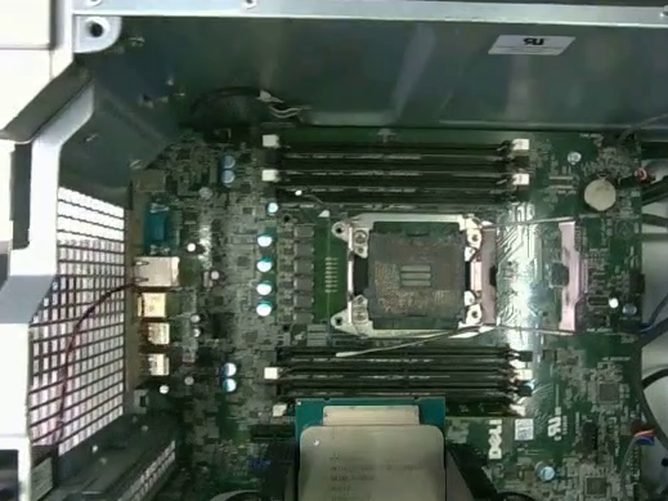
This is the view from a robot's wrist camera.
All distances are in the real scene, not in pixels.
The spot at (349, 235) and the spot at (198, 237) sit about 9.3 centimeters from each other.
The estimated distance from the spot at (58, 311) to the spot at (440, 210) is 21.6 centimeters.
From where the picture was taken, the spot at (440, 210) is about 31.8 centimeters away.
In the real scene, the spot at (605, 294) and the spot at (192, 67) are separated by 27.3 centimeters, point to point.
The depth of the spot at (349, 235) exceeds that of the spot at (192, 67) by 8.0 centimeters.
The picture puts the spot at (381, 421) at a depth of 14.8 centimeters.
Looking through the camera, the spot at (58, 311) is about 20.1 centimeters away.
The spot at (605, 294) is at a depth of 31.6 centimeters.
